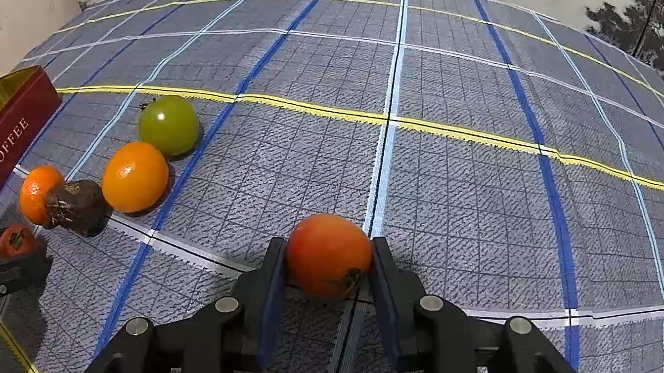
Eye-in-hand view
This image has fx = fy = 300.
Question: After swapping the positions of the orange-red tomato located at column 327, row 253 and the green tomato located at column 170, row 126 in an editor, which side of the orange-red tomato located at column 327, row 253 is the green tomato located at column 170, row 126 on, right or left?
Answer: Right.

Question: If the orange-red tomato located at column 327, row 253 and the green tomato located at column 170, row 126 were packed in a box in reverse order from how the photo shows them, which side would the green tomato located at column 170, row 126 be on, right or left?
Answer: Right.

